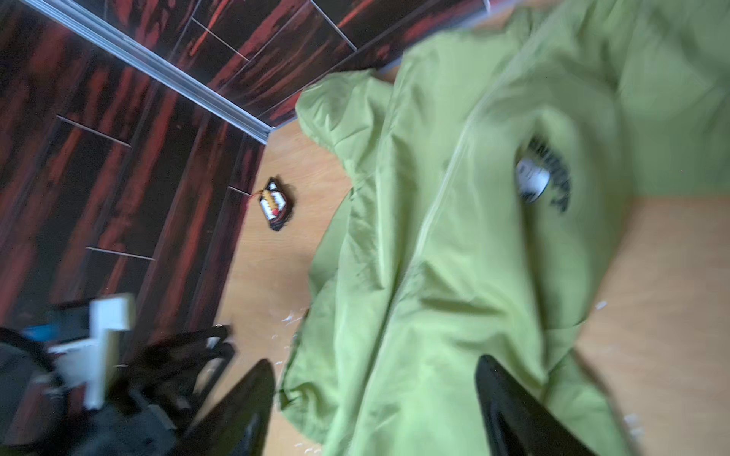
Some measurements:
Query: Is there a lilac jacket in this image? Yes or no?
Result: no
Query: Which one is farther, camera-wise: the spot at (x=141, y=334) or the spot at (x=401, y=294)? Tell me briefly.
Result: Looks like the spot at (x=141, y=334).
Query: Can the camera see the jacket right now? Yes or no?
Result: yes
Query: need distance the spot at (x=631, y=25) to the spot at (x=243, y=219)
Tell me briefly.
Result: Somewhere around 855mm.
